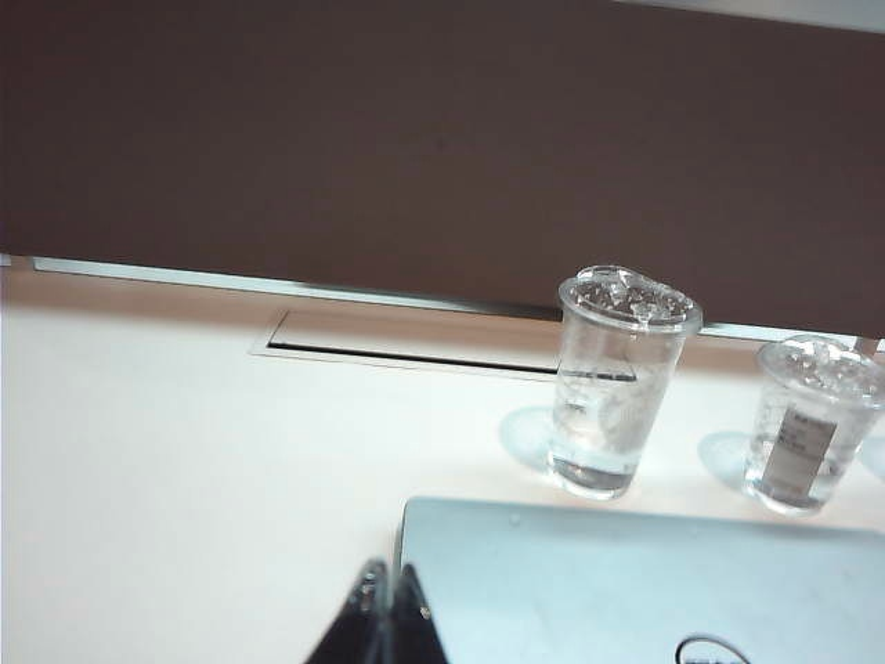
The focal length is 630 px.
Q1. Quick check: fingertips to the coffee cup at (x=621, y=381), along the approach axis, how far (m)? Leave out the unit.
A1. 0.283

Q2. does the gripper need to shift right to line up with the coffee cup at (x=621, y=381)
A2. Yes

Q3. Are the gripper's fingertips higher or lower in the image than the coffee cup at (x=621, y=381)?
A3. Lower

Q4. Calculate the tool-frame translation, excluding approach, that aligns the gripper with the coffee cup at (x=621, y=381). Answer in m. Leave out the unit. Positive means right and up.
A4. 0.117, -0.148

